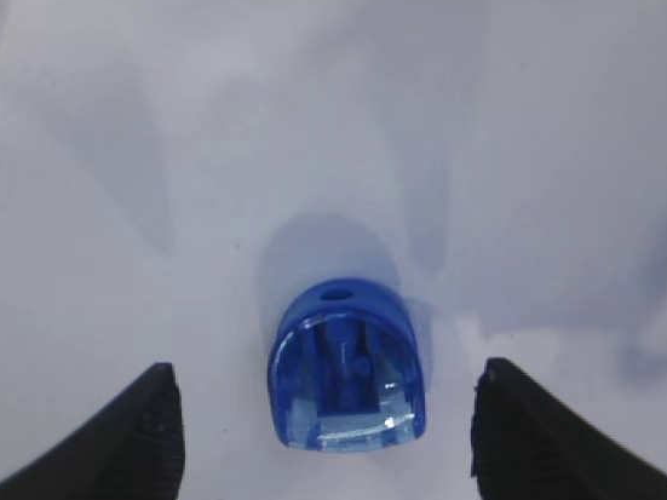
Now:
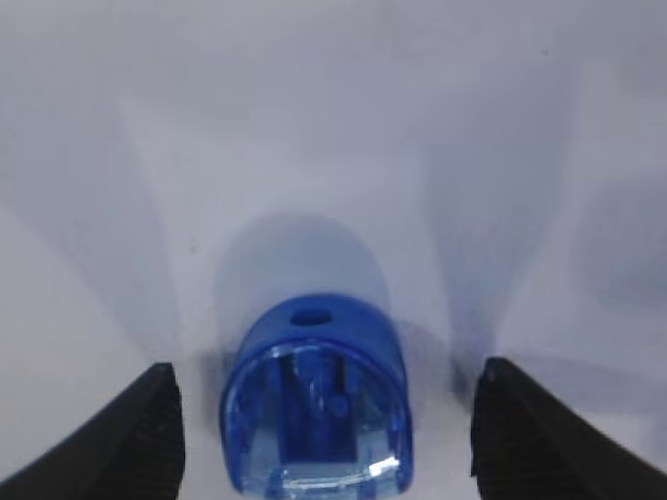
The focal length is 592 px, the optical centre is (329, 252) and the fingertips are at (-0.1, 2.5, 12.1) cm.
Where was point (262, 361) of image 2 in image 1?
[298, 331]
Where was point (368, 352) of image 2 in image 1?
[385, 318]
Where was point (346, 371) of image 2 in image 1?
[368, 334]
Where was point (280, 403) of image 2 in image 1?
[315, 366]
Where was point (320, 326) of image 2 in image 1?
[344, 300]
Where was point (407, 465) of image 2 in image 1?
[421, 416]
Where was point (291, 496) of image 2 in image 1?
[326, 446]
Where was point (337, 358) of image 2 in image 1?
[360, 324]
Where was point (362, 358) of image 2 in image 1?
[380, 323]
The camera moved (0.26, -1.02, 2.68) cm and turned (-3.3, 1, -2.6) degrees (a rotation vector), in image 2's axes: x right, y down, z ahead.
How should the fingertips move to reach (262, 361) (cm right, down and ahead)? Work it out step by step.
Same point in image 1: (298, 331)
Lens distortion: small
With the camera's turn undone = (298, 331) rotated by (3.3, -1, 2.6) degrees = (285, 295)
Disparity in y = 295 - 361 = -66 px
Pixels from centre = 295 - 252 = 43 px
Depth = (focal length * move down - pixels from centre * move ahead) / disparity = (592 * (-1.02) - 43 * 2.68) / (-66) = (-603.84 - 115.24) / (-66) = -719.08 / (-66) = 10.9 cm
Right of the camera = (x - centre x) * depth / focal length = (262 - 329) * 10.9 / 592 = -1.2 cm
Down from the camera = (y - centre y) * depth / focal length = (361 - 252) * 10.9 / 592 = 2.0 cm
From the fingertips = (right, down, depth) - fingertips = (-1.2, 2.0, 10.9) - (-0.1, 2.5, 12.1) = (-1.1, -0.5, -1.2) cm
Between the fingers? yes
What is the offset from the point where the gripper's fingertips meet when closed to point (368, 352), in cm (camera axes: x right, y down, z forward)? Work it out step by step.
Same point in image 1: (385, 318)
Lens distortion: small
With the camera's turn undone = (385, 318) rotated by (3.3, -1, 2.6) degrees = (372, 286)
Disparity in y = 286 - 352 = -66 px
Pixels from centre = 286 - 252 = 34 px
Depth = (focal length * move down - pixels from centre * move ahead) / disparity = (592 * (-1.02) - 34 * 2.68) / (-66) = (-603.84 - 91.12) / (-66) = -694.96 / (-66) = 10.5 cm
Right of the camera = (x - centre x) * depth / focal length = (368 - 329) * 10.5 / 592 = 0.7 cm
Down from the camera = (y - centre y) * depth / focal length = (352 - 252) * 10.5 / 592 = 1.8 cm
From the fingertips = (right, down, depth) - fingertips = (0.7, 1.8, 10.5) - (-0.1, 2.5, 12.1) = (0.8, -0.7, -1.6) cm
Between the fingers? maybe
